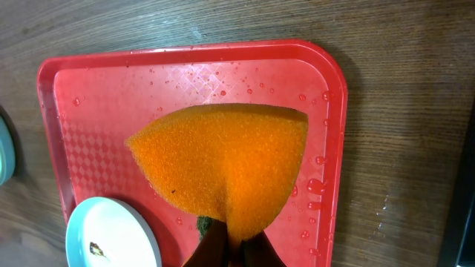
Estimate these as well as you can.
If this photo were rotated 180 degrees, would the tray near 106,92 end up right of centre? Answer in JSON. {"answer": "yes"}
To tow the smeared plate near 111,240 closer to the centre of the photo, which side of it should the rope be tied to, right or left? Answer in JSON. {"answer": "right"}
